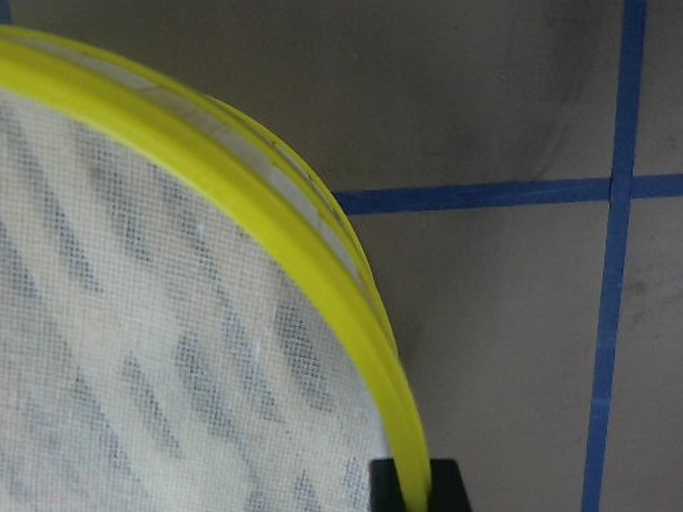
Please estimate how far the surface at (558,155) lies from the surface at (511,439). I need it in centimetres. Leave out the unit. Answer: 13.5
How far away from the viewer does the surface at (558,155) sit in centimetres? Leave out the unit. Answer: 26.1
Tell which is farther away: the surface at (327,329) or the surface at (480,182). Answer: surface at (480,182)
